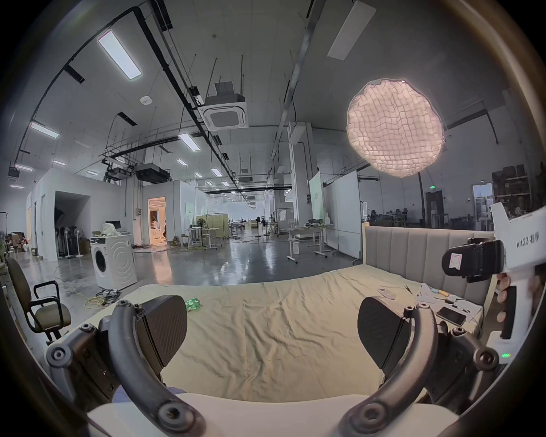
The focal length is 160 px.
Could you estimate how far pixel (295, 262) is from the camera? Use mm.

3401 millimeters

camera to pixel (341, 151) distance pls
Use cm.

754.0 centimeters

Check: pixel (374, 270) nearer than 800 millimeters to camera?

No

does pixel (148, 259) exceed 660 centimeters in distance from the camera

No

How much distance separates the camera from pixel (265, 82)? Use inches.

157.7 inches

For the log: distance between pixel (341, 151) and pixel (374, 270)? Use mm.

8029 millimeters

